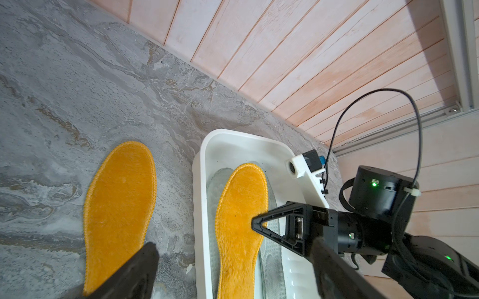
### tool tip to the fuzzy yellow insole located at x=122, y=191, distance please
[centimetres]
19.8

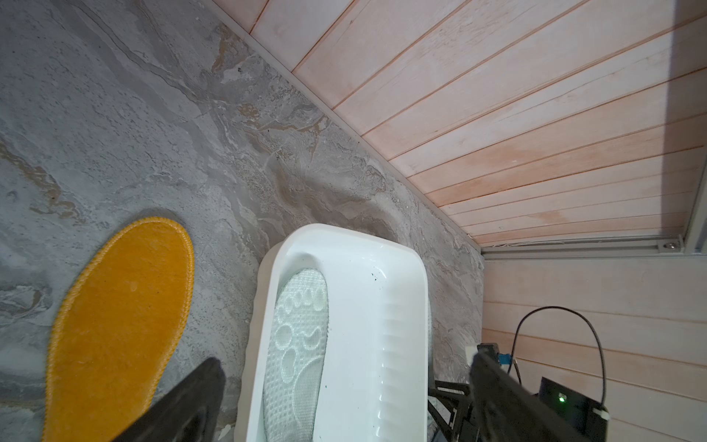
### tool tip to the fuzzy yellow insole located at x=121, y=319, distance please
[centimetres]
20.0

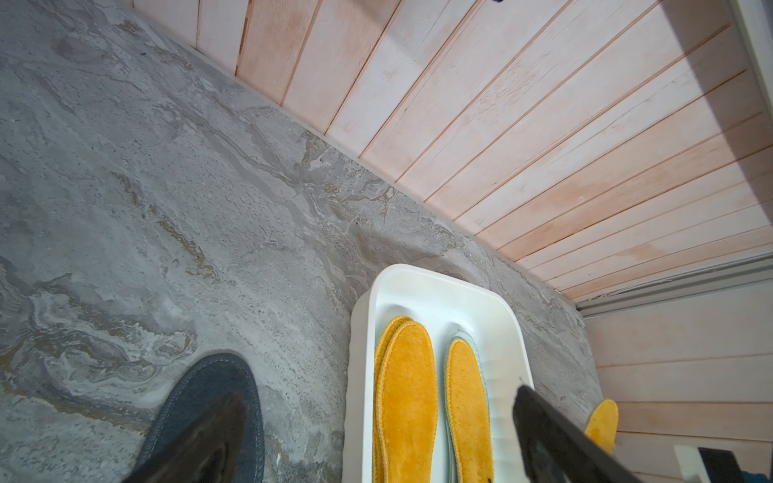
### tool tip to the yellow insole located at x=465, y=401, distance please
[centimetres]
28.8

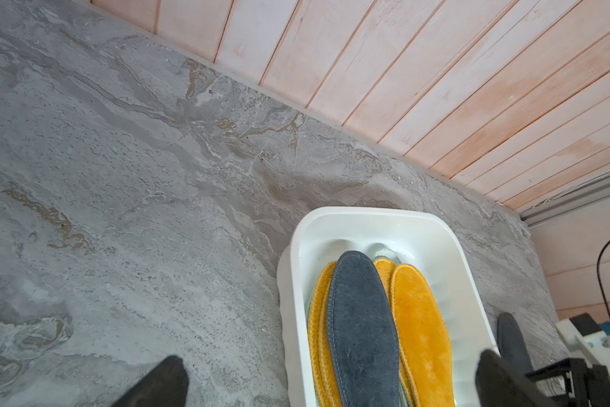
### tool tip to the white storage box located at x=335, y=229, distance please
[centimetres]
22.3

